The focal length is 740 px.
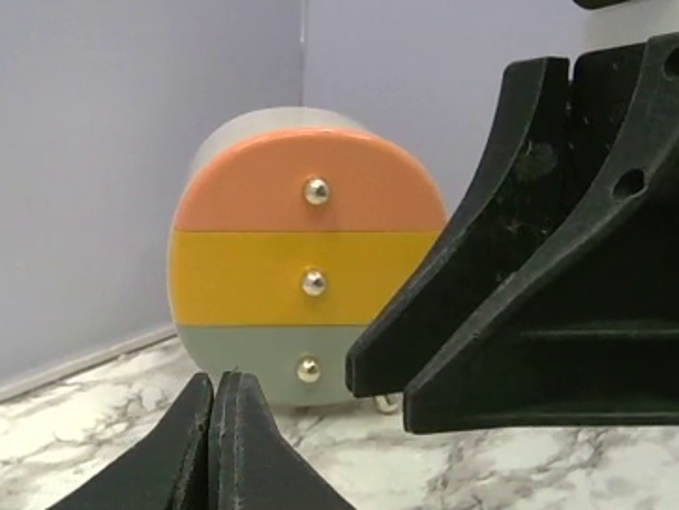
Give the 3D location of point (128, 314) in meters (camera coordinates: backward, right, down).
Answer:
(-0.786, -0.232, 0.065)

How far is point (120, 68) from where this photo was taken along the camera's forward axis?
2.326ft

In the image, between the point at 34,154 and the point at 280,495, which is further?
the point at 34,154

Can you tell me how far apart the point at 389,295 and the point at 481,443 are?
14.9 centimetres

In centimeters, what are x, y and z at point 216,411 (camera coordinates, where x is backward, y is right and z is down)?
(-11.5, -2.0, 2.5)

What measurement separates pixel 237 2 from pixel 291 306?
38.9 cm

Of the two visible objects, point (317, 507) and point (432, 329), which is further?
point (432, 329)

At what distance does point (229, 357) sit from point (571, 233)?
1.470 feet

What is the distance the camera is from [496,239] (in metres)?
0.23

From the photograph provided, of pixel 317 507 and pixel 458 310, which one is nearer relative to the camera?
pixel 317 507

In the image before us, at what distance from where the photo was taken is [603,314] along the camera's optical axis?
20.2cm

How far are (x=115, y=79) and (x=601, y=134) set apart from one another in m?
0.57

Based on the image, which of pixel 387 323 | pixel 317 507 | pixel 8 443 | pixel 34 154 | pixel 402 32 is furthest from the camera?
pixel 402 32

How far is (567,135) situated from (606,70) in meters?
0.02

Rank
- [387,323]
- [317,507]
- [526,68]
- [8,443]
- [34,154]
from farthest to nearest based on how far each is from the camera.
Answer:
[34,154] > [8,443] > [526,68] > [387,323] > [317,507]

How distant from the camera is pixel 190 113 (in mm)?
793

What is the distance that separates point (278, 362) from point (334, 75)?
41.2 centimetres

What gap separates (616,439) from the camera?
65.2cm

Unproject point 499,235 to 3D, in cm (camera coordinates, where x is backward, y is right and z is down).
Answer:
(-23.3, 4.8, -0.6)

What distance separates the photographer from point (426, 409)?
183 mm

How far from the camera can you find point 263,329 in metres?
0.60

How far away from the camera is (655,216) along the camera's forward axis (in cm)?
20.2

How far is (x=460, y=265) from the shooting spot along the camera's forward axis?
0.744 ft
